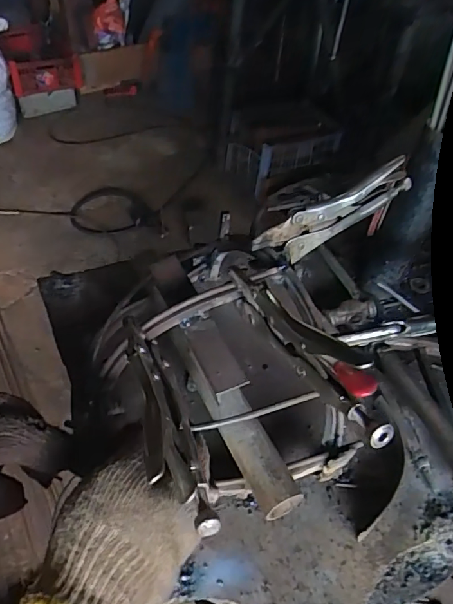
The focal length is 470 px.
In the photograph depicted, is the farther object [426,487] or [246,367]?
[246,367]

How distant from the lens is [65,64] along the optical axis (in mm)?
2120

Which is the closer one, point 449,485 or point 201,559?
point 201,559

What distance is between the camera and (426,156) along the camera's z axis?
0.450 m

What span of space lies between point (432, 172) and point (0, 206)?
1873 mm

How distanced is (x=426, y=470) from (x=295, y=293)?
0.195 m

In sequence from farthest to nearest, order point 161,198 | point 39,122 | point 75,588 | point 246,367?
point 39,122 → point 161,198 → point 246,367 → point 75,588

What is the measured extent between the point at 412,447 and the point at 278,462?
143 millimetres

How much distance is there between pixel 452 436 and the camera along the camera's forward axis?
401 mm

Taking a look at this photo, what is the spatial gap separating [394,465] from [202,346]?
19.4cm

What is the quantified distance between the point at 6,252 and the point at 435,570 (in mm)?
1693

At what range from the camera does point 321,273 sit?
0.599m

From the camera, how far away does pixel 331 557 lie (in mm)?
353

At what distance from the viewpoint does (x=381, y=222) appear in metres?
0.529

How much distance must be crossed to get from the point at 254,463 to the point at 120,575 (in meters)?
0.137

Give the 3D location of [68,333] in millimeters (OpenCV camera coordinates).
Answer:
(-156, 31, 463)

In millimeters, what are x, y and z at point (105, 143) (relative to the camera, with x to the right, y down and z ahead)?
(-574, -750, 2213)

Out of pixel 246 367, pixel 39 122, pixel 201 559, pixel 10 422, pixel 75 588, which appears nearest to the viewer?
pixel 75 588

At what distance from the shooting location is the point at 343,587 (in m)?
0.340

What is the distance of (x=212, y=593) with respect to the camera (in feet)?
1.082

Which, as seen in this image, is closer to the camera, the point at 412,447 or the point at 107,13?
the point at 412,447

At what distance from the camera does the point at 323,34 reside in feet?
6.889

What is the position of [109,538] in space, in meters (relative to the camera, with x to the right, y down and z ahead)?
(-0.062, 0.125, 0.248)
